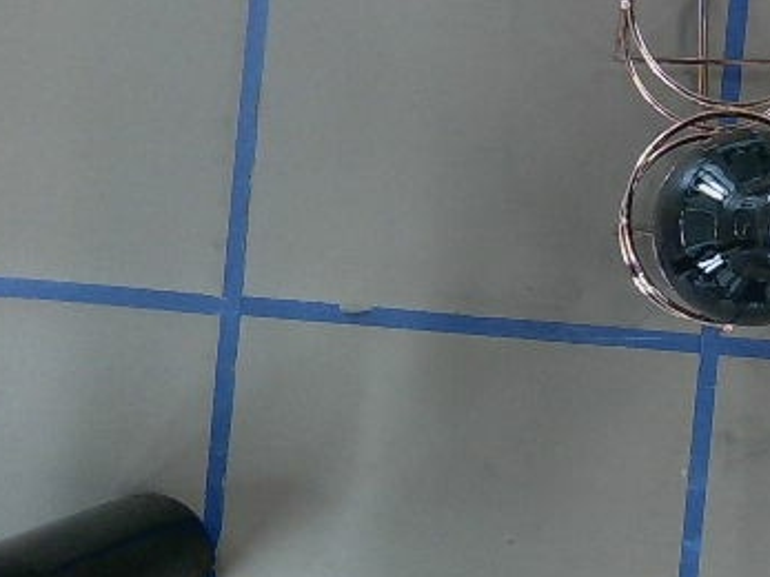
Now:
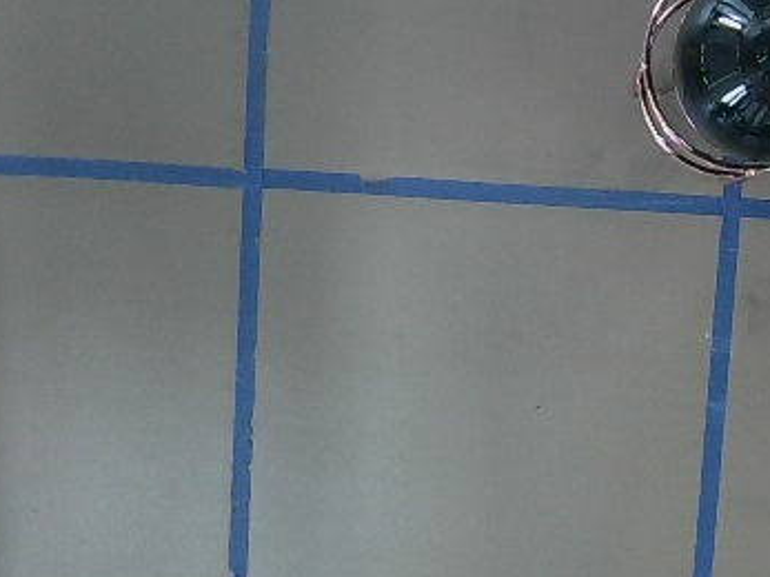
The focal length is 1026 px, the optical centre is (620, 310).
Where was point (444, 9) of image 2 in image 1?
[430, 145]
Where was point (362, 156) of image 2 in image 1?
[342, 286]
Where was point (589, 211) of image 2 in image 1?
[567, 346]
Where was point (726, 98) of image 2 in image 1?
[703, 264]
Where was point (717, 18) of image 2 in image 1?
[698, 185]
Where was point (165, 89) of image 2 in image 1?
[147, 215]
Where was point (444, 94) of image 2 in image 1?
[427, 227]
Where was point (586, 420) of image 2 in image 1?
[559, 557]
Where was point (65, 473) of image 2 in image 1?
out of view
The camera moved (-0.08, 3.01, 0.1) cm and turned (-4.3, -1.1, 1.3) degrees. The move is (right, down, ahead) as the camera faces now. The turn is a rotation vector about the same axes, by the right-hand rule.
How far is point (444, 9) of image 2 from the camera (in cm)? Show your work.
Match in image 1: (430, 145)
Lens distortion: small
Corrected for the turn = (430, 145) rotated by (4.3, 1.1, -1.3) degrees = (443, 70)
Shift in y = 70 - 9 = 61 px
Pixels from centre = 70 - 310 = -240 px
Depth = (focal length × move down - pixels from centre × move ahead) / shift = (1026 × 3.01 - (-240) × 0.1) / 61 = (3088.26 - (-24)) / 61 = 3112.26 / 61 = 51.0 cm
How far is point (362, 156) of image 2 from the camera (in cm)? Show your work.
Match in image 1: (342, 286)
Lens distortion: small
Corrected for the turn = (342, 286) rotated by (4.3, 1.1, -1.3) degrees = (361, 215)
Shift in y = 215 - 156 = 59 px
Pixels from centre = 215 - 310 = -95 px
Depth = (focal length × move down - pixels from centre × move ahead) / shift = (1026 × 3.01 - (-95) × 0.1) / 59 = (3088.26 - (-9.5)) / 59 = 3097.76 / 59 = 52.5 cm
